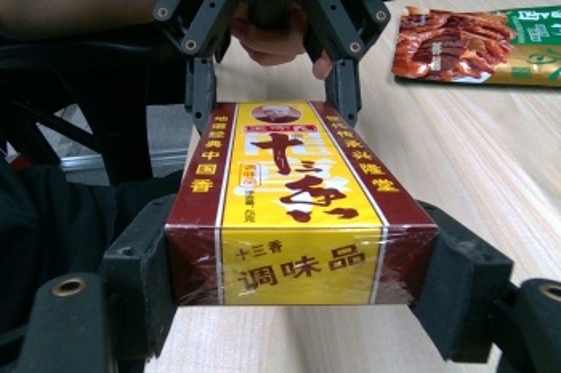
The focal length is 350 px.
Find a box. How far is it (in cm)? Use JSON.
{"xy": [298, 228], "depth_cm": 7.5}
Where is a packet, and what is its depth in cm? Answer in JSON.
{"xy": [523, 45], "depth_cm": 30.2}
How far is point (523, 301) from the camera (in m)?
0.062
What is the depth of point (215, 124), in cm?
14.9
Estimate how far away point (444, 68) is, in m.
0.304
